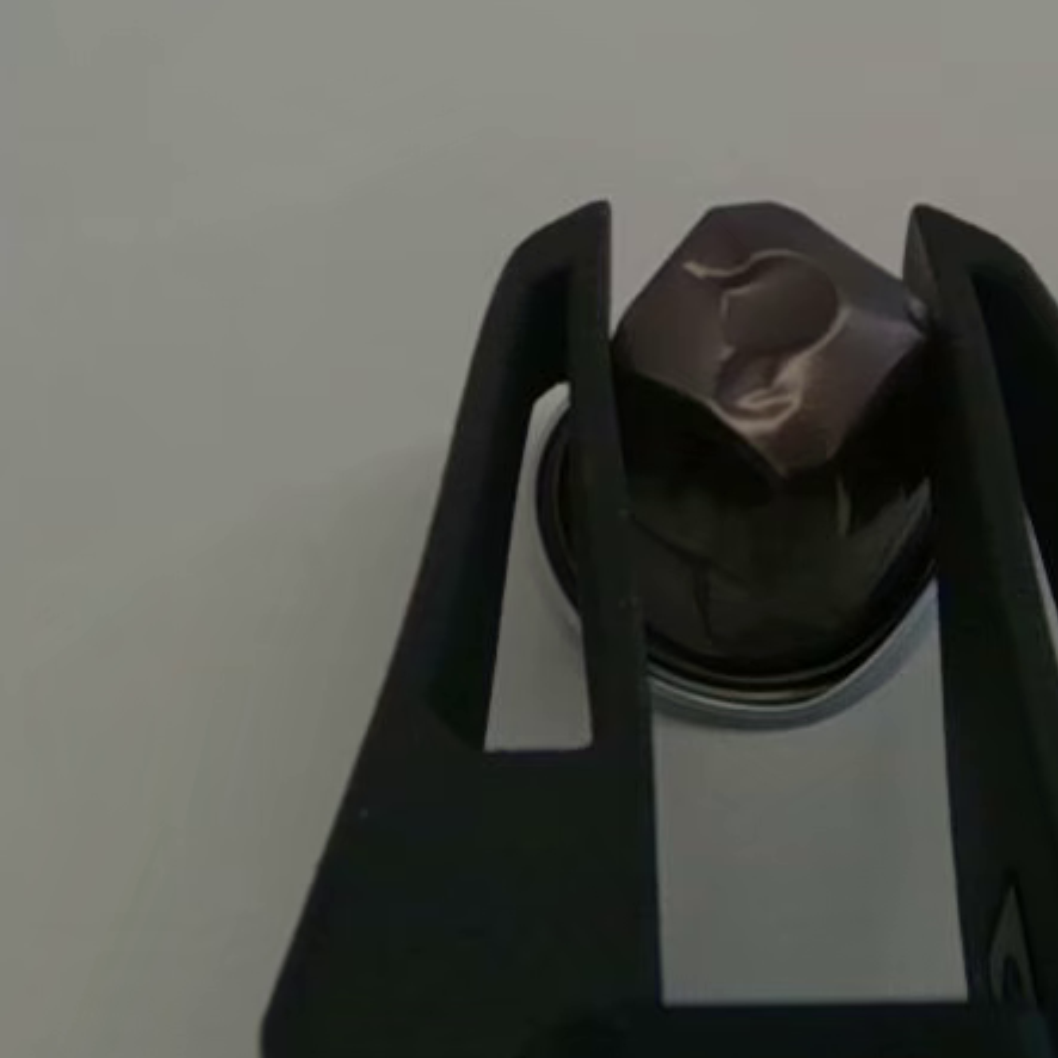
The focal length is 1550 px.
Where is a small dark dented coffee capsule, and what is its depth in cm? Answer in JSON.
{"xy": [767, 337], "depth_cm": 10.6}
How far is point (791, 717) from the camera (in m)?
0.12
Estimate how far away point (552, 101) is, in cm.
17.1
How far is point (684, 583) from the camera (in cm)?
11.2
